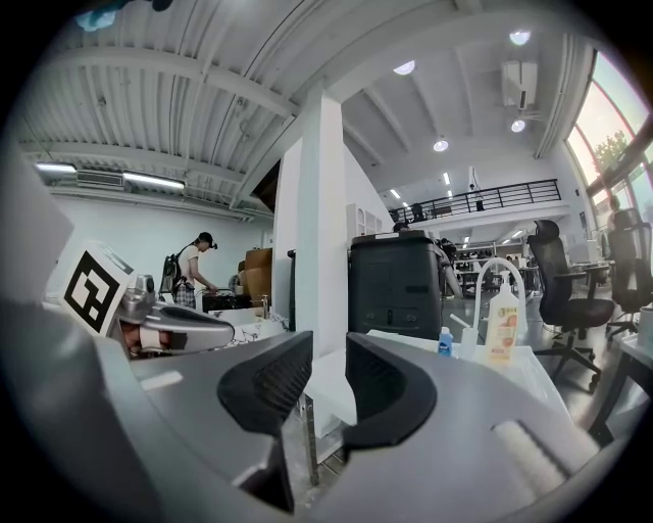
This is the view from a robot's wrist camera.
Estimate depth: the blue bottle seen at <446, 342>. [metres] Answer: 0.4 metres
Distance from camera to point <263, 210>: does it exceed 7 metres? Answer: no
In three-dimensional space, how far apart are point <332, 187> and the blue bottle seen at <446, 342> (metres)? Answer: 1.0 metres
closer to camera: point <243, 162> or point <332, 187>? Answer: point <332, 187>
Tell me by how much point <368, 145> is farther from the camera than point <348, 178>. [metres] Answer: 1.7 metres
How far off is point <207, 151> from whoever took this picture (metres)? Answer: 1.7 metres
